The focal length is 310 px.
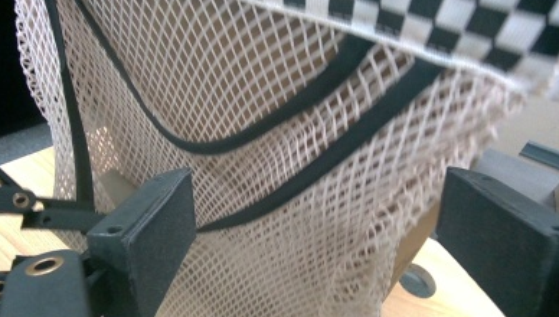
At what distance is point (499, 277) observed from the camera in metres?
0.074

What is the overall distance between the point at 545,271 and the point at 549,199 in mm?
1875

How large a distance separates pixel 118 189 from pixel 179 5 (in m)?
0.156

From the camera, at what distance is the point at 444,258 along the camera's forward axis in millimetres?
413

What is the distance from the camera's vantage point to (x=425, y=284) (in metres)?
0.377

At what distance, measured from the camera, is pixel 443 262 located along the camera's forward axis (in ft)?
1.335

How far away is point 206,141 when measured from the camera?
17.9cm

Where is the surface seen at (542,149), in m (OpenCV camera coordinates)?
(0.950, -0.034, 1.093)

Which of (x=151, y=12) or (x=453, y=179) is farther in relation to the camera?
(x=151, y=12)

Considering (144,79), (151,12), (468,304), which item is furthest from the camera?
(468,304)

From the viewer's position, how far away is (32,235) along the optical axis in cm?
37.0

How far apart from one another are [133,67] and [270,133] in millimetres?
96

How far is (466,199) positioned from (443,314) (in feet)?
1.113

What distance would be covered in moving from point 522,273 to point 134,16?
19.2cm

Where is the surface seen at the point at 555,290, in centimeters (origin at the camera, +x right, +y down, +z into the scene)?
(5.8, 2.8, 6.3)

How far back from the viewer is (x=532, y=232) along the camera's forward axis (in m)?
0.064

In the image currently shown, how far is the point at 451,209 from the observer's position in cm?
9.1

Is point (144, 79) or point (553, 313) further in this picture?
point (144, 79)

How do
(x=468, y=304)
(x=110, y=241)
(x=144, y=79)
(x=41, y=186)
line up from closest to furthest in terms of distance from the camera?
(x=110, y=241) → (x=144, y=79) → (x=468, y=304) → (x=41, y=186)

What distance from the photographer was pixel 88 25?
186 millimetres

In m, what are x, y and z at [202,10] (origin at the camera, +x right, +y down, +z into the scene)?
(-0.035, -0.067, 0.144)

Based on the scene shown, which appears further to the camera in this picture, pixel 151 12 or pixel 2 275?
pixel 151 12
